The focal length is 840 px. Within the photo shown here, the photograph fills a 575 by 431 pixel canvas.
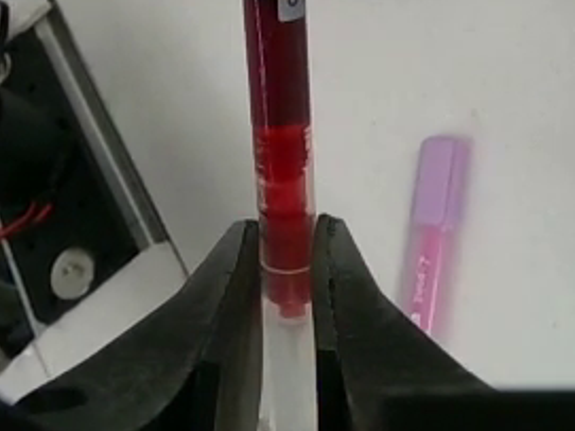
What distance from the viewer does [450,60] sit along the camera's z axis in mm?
410

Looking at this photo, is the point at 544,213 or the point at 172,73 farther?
the point at 172,73

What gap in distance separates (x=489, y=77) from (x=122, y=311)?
0.747 feet

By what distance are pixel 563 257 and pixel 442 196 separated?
0.058 metres

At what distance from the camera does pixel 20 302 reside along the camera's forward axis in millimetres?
497

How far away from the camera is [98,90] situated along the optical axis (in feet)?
1.707

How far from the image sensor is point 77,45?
1.777 ft

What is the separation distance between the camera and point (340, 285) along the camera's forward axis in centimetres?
10.9

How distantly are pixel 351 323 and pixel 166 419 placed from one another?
3.5cm

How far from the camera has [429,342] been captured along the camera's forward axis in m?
0.093

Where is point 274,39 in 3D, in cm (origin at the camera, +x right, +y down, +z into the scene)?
(-0.2, -2.6, 12.4)

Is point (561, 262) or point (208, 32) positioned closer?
point (561, 262)

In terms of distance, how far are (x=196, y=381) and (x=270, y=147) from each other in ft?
0.191

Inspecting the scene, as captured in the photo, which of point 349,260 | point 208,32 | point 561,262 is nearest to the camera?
point 349,260

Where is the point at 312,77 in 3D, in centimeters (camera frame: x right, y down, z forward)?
(1.4, -7.4, 44.6)

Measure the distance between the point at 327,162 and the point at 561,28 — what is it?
5.19 inches

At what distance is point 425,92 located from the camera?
0.412 metres

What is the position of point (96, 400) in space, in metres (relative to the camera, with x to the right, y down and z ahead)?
(-0.016, 0.016, 0.075)

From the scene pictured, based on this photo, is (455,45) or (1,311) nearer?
(455,45)

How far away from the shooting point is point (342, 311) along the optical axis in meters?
0.100

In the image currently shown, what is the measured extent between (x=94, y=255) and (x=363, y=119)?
0.170 metres

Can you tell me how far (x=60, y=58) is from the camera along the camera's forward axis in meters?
0.541

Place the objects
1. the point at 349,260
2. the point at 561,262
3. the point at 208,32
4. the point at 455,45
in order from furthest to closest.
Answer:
the point at 208,32 → the point at 455,45 → the point at 561,262 → the point at 349,260
